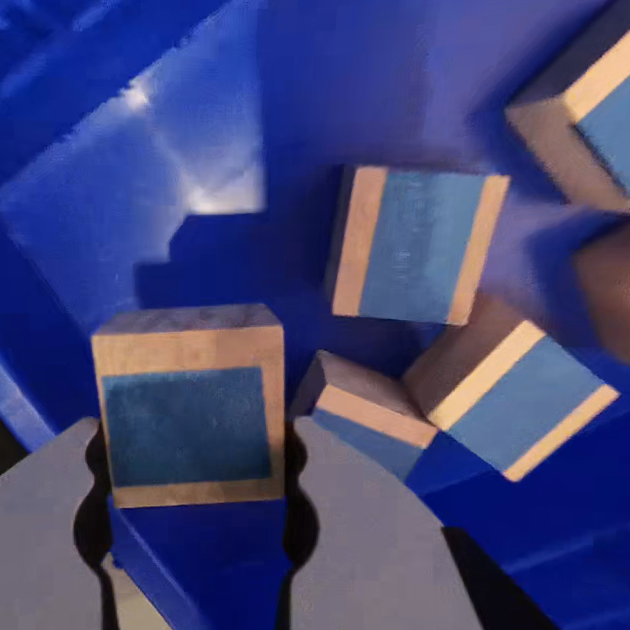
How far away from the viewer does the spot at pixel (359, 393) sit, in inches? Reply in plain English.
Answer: The spot at pixel (359, 393) has a depth from the camera of 7.2 inches.
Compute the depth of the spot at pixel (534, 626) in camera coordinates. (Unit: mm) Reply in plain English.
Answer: From where the picture was taken, the spot at pixel (534, 626) is about 76 millimeters away.
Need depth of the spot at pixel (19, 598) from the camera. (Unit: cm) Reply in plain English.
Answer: Relative to the camera, the spot at pixel (19, 598) sits at a depth of 6.6 centimeters.
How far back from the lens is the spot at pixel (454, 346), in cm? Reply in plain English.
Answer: The z-distance from the camera to the spot at pixel (454, 346) is 20.0 centimeters.
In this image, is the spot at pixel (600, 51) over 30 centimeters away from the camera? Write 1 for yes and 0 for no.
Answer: 0
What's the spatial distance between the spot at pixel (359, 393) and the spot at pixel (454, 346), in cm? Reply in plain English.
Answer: Taking depth into account, the spot at pixel (359, 393) and the spot at pixel (454, 346) are 3.8 centimeters apart.
